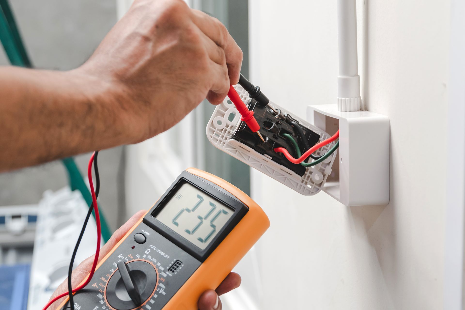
- Based on this photo, what's the distance between the white socket housing @ (356, 154) and the green ground wire @ (300, 152)? Roughly is fine.
- 58 millimetres.
- Work out how far the white socket housing @ (356, 154) is from the camera's viewpoint. Roughly is fine.
- 445 millimetres.
- Where along the depth axis is the black electrical wire @ (303, 138), counting from the camera? Roughly is fine.
- 494 millimetres.
